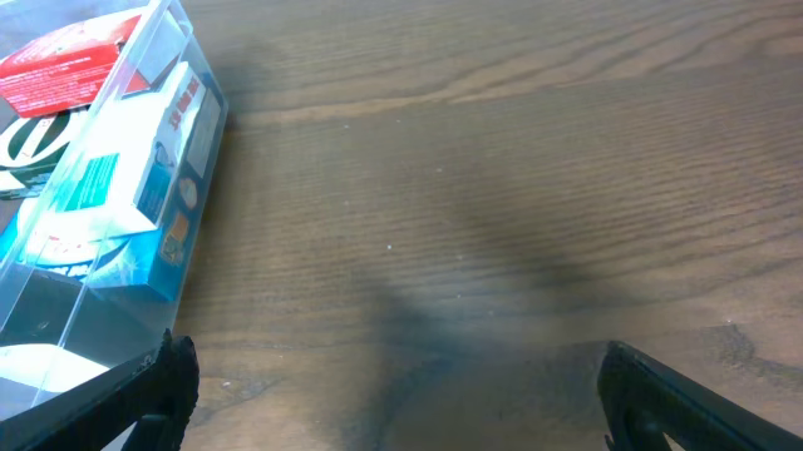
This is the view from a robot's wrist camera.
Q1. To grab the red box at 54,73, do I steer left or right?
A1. left

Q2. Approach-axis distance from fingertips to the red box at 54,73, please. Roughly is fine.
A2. 17 cm

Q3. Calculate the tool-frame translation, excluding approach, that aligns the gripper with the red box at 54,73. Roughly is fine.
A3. 19 cm left, 5 cm up

